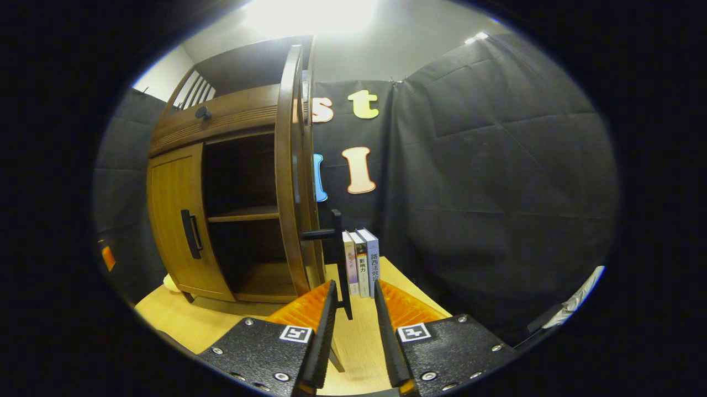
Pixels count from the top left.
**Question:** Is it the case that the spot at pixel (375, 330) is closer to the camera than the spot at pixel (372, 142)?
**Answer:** yes

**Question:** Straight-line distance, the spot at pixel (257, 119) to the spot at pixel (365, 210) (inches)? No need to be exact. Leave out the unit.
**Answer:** 35

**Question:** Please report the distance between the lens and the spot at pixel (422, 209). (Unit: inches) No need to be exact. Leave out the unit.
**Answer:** 31

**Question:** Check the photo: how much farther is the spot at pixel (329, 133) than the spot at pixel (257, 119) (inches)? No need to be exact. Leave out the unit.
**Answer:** 29

